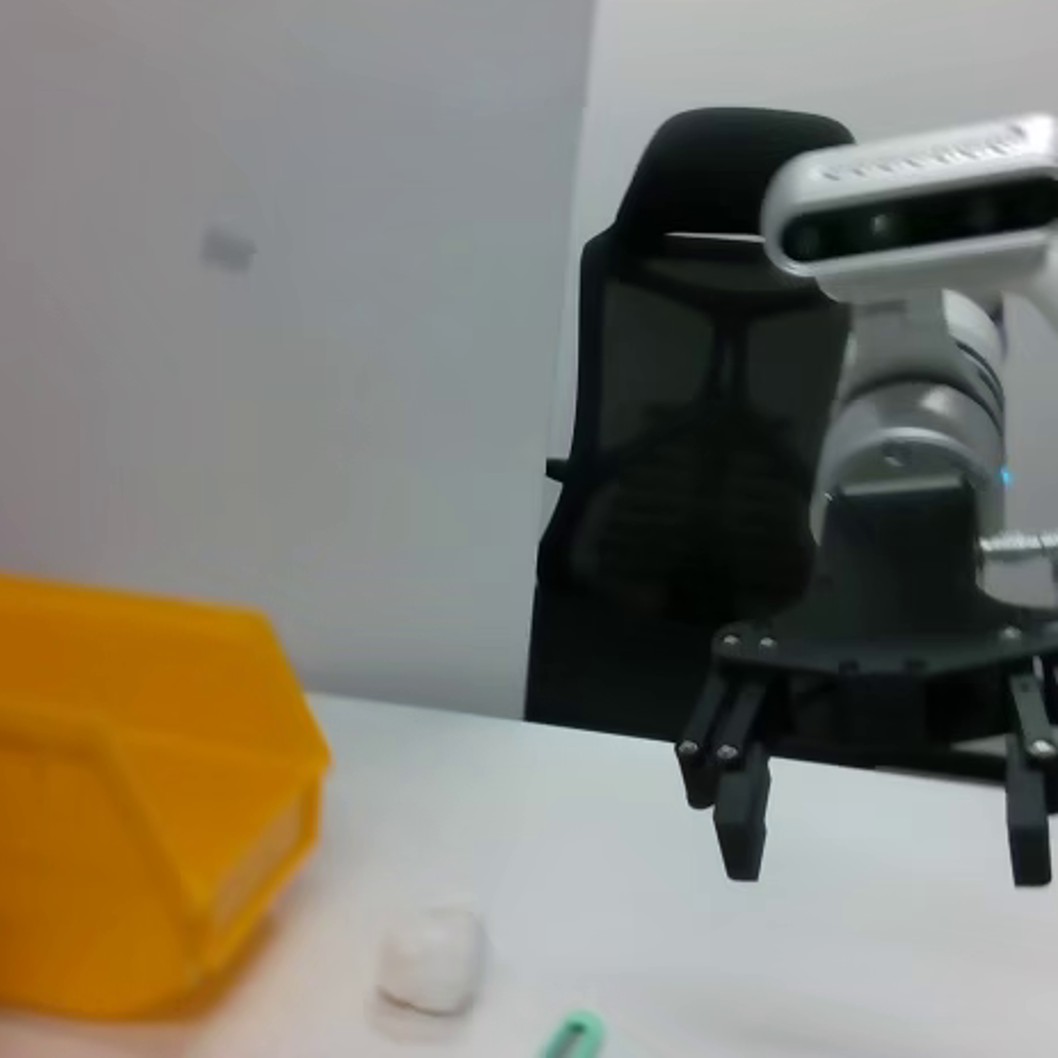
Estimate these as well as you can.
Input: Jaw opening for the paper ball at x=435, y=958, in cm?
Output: about 3.7 cm
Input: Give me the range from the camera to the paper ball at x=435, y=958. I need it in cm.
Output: about 50.8 cm
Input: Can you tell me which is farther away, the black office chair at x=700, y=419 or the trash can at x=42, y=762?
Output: the black office chair
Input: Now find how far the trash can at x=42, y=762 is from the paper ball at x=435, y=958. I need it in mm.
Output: about 158 mm
